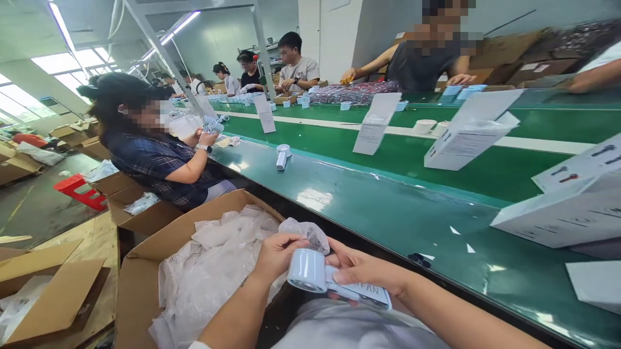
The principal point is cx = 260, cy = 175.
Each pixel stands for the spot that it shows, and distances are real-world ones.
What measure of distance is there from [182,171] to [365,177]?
718mm

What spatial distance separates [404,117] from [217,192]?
3.771ft

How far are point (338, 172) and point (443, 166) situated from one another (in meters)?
0.286

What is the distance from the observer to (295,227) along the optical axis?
357mm

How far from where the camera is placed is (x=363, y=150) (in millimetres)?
586

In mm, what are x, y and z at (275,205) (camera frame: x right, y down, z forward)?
(128, 334, 1283)

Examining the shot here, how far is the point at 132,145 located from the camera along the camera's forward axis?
0.570 meters

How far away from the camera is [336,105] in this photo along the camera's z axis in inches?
42.22

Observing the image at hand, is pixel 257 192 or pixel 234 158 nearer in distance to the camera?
pixel 234 158

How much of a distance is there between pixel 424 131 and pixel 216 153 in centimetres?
96.2

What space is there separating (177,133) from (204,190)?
2.463 feet

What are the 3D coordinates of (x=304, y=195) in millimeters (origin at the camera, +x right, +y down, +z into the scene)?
(147, 89, 512)

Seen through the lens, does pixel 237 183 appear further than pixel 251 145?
Yes

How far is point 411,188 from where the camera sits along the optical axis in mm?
436

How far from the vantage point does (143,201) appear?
1456mm

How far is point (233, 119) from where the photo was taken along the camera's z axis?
1328 millimetres

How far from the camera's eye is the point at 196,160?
735 mm

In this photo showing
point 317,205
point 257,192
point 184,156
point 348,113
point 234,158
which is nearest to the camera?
point 317,205

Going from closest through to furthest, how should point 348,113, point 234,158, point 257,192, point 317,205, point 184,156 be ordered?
point 317,205 → point 184,156 → point 234,158 → point 348,113 → point 257,192

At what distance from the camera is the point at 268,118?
87.8cm

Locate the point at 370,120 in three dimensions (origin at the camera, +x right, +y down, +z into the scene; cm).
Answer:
(36.0, -23.7, 50.0)

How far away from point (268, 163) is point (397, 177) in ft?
1.563

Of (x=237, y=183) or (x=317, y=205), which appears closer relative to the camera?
(x=317, y=205)
